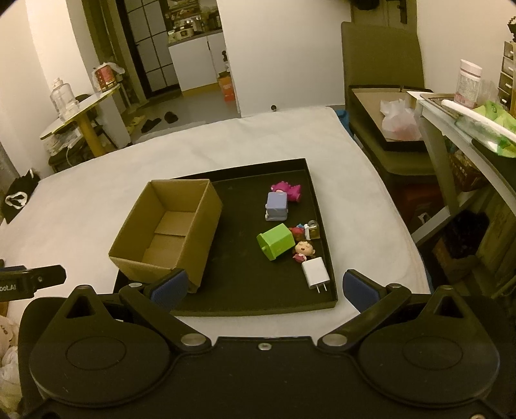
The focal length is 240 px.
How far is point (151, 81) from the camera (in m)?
2.702
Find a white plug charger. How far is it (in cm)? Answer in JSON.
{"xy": [315, 270], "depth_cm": 37.4}
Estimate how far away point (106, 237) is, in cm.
51.3
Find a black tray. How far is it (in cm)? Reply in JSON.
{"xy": [258, 306], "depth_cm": 35.6}
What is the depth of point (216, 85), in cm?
245.5
